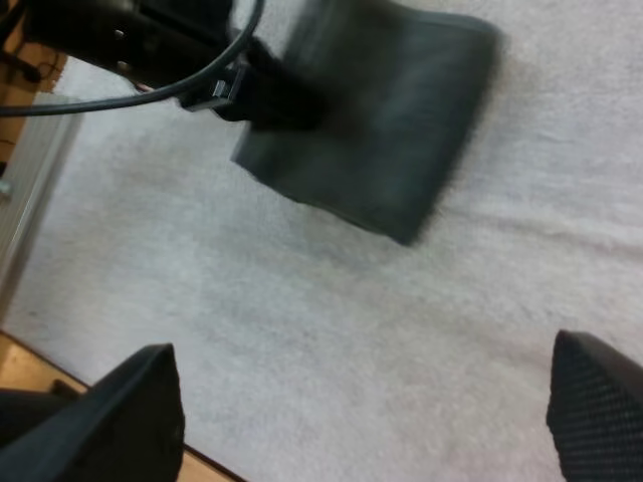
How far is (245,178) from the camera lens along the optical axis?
504 millimetres

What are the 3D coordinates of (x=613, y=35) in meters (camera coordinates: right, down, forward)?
(0.168, -0.127, 0.364)

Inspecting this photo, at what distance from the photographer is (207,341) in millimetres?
476

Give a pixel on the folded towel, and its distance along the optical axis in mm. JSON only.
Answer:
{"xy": [372, 121], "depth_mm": 423}

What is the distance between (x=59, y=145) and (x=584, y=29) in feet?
1.760

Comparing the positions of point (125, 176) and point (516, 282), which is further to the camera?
point (125, 176)

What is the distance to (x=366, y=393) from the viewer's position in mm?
387

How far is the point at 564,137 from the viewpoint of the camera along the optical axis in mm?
364

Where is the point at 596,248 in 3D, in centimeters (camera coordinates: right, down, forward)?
(14.6, -0.1, 33.6)

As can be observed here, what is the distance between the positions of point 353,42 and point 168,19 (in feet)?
0.549

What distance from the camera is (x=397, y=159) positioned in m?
0.407

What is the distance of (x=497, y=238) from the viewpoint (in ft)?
1.210

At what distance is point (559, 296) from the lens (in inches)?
13.37

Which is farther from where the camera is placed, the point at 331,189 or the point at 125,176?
the point at 125,176

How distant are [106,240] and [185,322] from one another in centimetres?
14.5

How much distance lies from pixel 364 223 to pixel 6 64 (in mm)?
2258

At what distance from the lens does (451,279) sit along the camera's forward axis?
37.7cm
